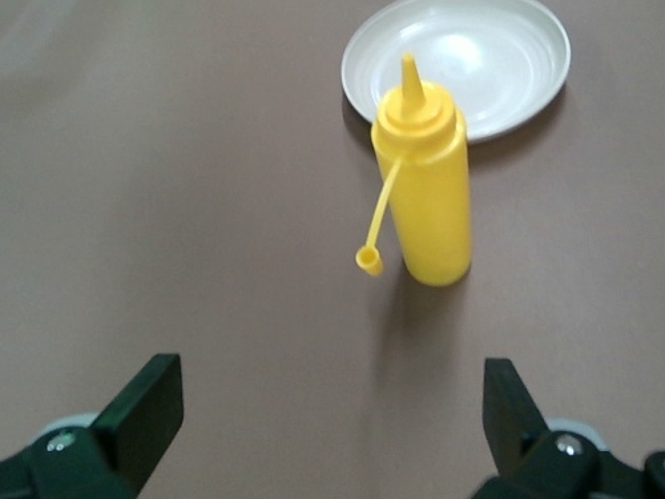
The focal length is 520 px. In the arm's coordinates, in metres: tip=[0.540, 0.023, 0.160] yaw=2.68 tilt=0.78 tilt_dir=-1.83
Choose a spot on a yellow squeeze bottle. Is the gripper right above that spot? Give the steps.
Yellow squeeze bottle: pixel (419, 125)
Spot straight below the gripper: (409, 453)
Gap right in the picture ≈ 0.032 m
Gap up in the picture ≈ 0.113 m
Picture right, in the arm's axes = (cos(yaw), sin(yaw)) = (cos(2.68), sin(2.68)) = (-0.895, 0.445)
Picture up, in the arm's axes = (-sin(yaw), cos(yaw)) = (-0.445, -0.895)
Move = gap right * picture right + gap up * picture up = 0.032 * (-0.895, 0.445) + 0.113 * (-0.445, -0.895) = (-0.079, -0.087) m
Target = tip + move = (0.540, 0.023) + (-0.079, -0.087) = (0.461, -0.064) m
Length of the move = sqrt((-0.079)^2 + (-0.087)^2) = 0.118 m
Lined up (within 0.02 m)? 0.118 >= 0.02, so no
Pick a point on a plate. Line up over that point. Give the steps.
Plate: pixel (482, 40)
Spot straight below the gripper: (409, 453)
Gap right in the picture ≈ 0.089 m
Gap up in the picture ≈ 0.342 m
Picture right, in the arm's axes = (cos(yaw), sin(yaw)) = (cos(2.68), sin(2.68)) = (-0.895, 0.445)
Picture up, in the arm's axes = (-sin(yaw), cos(yaw)) = (-0.445, -0.895)
Move = gap right * picture right + gap up * picture up = 0.089 * (-0.895, 0.445) + 0.342 * (-0.445, -0.895) = (-0.232, -0.266) m
Target = tip + move = (0.540, 0.023) + (-0.232, -0.266) = (0.308, -0.243) m
Length of the move = sqrt((-0.232)^2 + (-0.266)^2) = 0.353 m
Lined up already (within 0.02 m)? 0.353 >= 0.02, so no
